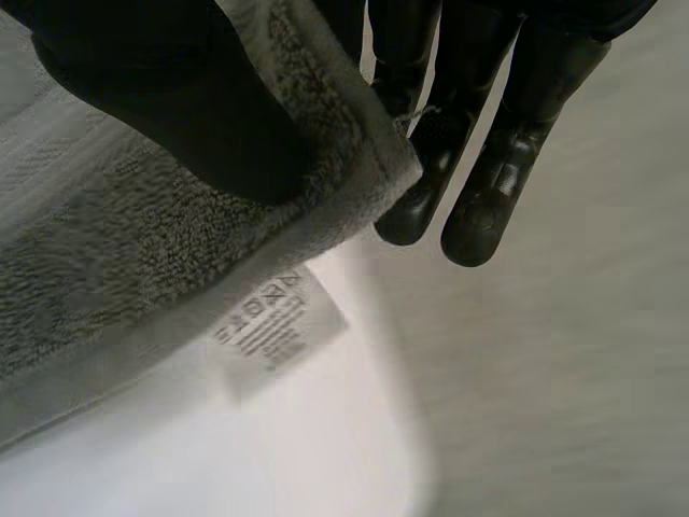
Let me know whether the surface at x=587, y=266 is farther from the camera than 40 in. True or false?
false
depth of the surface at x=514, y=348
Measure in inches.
The surface at x=514, y=348 has a depth from the camera of 22.7 in.
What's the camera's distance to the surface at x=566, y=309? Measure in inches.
The surface at x=566, y=309 sits 21.2 in from the camera.
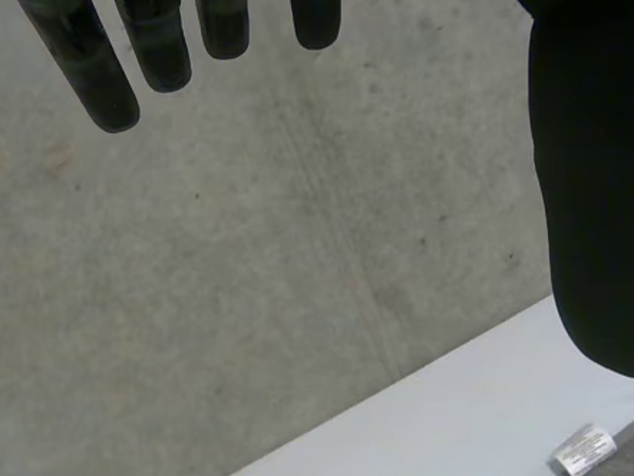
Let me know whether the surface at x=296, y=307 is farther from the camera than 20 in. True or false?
true
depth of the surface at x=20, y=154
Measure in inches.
The surface at x=20, y=154 has a depth from the camera of 22.9 in.
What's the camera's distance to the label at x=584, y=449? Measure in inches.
The label at x=584, y=449 sits 17.5 in from the camera.
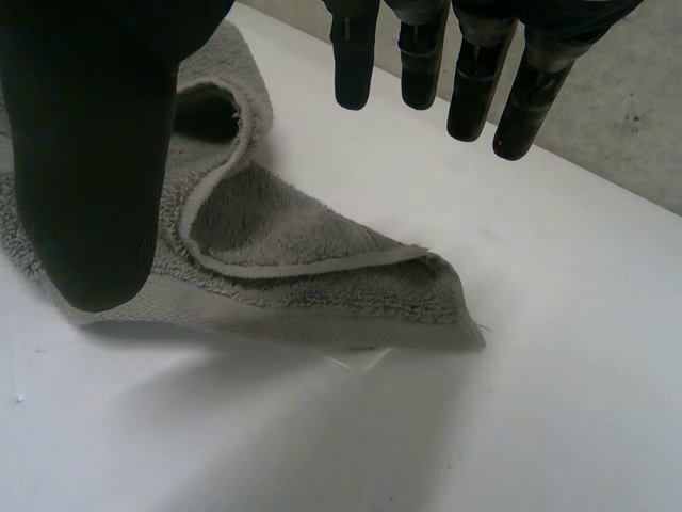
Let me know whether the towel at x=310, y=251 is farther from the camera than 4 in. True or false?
true
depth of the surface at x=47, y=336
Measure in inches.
The surface at x=47, y=336 has a depth from the camera of 5.7 in.
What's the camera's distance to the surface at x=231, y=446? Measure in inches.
The surface at x=231, y=446 sits 5.3 in from the camera.
